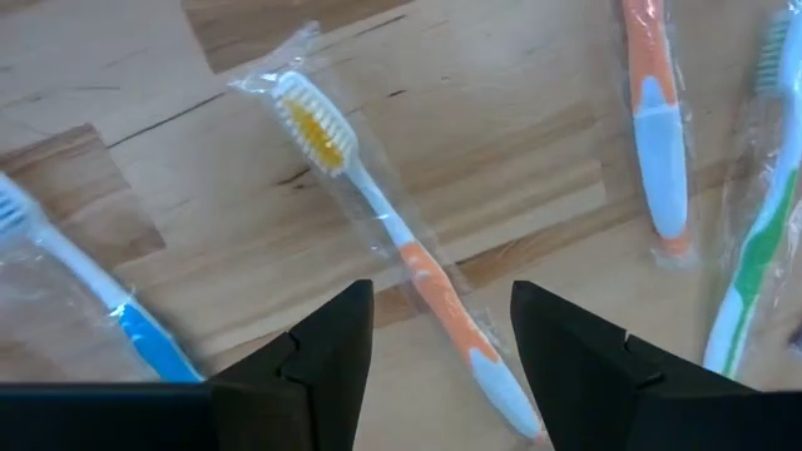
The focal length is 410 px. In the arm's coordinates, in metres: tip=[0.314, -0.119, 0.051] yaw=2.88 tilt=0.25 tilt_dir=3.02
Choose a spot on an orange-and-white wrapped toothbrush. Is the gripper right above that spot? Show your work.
Orange-and-white wrapped toothbrush: pixel (401, 251)
Going straight down, the gripper lands at: (398, 240)
Gap right in the picture: about 0.001 m
Gap up in the picture: about -0.005 m
Picture right, in the arm's axes = (cos(yaw), sin(yaw)) = (cos(2.88), sin(2.88)) = (-0.966, 0.259)
Picture up, in the arm's axes = (-sin(yaw), cos(yaw)) = (-0.259, -0.966)
Move = gap right * picture right + gap up * picture up = 0.001 * (-0.966, 0.259) + (-0.005) * (-0.259, -0.966) = (0.000, 0.005) m
Target = tip + move = (0.314, -0.119) + (0.000, 0.005) = (0.314, -0.114) m
Length of the move = sqrt(0.000^2 + 0.005^2) = 0.005 m
Lined up (within 0.02 m)? 0.005 < 0.02, so yes
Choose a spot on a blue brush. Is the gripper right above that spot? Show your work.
Blue brush: pixel (113, 307)
Going straight down, the gripper lands at: (398, 240)
Gap right in the picture: about -0.103 m
Gap up in the picture: about -0.018 m
Picture right, in the arm's axes = (cos(yaw), sin(yaw)) = (cos(2.88), sin(2.88)) = (-0.966, 0.259)
Picture up, in the arm's axes = (-sin(yaw), cos(yaw)) = (-0.259, -0.966)
Move = gap right * picture right + gap up * picture up = -0.103 * (-0.966, 0.259) + (-0.018) * (-0.259, -0.966) = (0.104, -0.009) m
Target = tip + move = (0.314, -0.119) + (0.104, -0.009) = (0.418, -0.128) m
Length of the move = sqrt(0.104^2 + (-0.009)^2) = 0.104 m
Lined up (within 0.02 m)? 0.104 >= 0.02, so no
